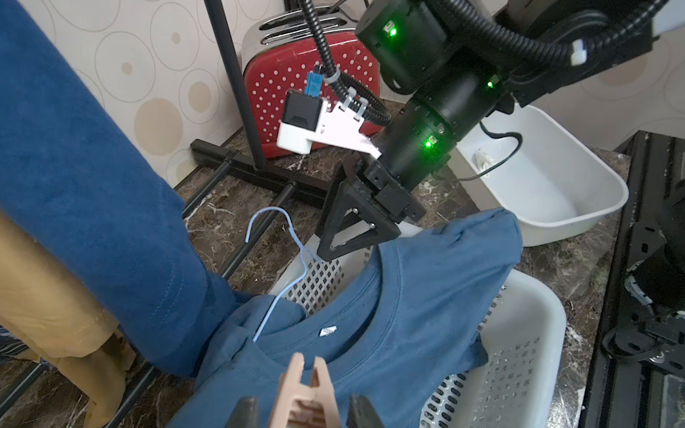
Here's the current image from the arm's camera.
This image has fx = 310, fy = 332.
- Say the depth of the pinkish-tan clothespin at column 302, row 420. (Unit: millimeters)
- Approx. 85 mm.
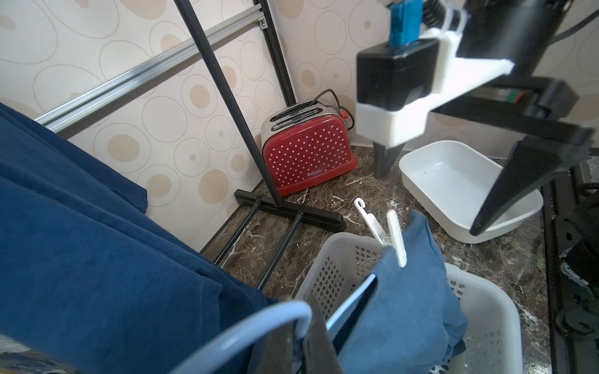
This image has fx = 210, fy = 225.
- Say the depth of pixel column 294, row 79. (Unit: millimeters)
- Approx. 795 mm.
